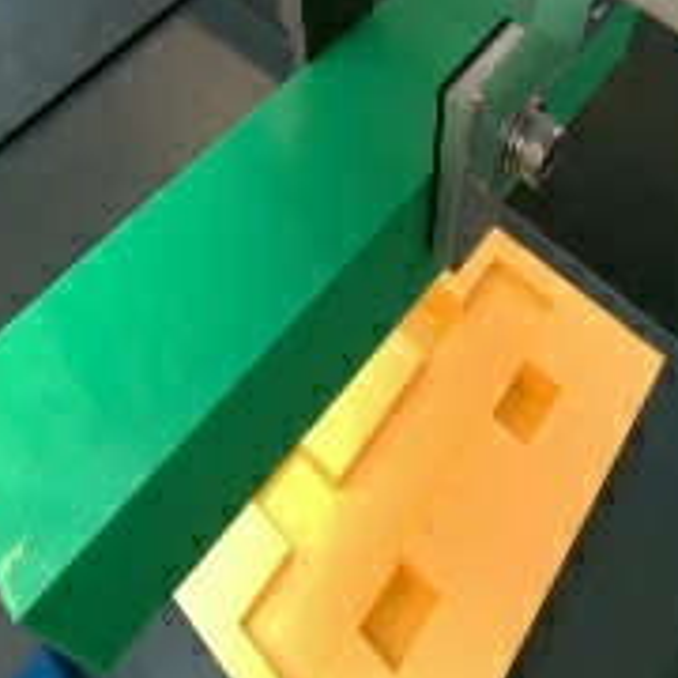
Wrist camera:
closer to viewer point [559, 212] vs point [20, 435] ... point [20, 435]
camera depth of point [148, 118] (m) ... 0.481
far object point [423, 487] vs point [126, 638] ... point [423, 487]
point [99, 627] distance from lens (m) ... 0.102
